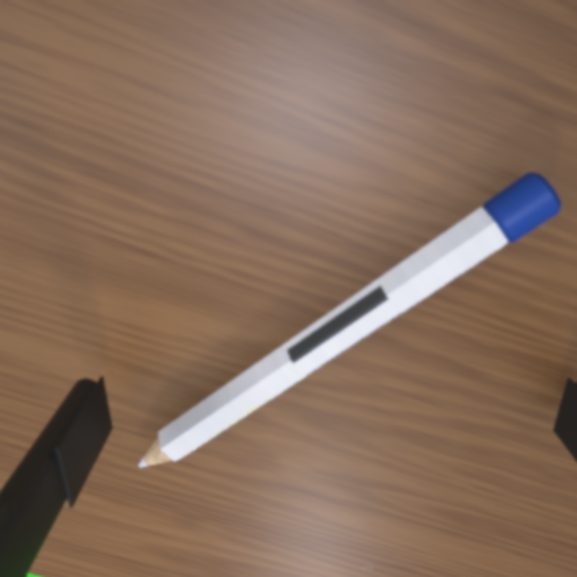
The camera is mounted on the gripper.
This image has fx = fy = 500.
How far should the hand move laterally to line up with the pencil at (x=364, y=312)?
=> Probably 0.5 cm to the right.
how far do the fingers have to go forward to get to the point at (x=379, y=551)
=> 0.6 cm more.
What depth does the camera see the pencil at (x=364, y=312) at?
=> The depth is 10.1 cm.
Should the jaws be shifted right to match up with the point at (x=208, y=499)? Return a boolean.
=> false
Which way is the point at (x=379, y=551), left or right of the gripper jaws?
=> That's right.
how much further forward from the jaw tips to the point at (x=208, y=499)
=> That'd be 0.7 cm.
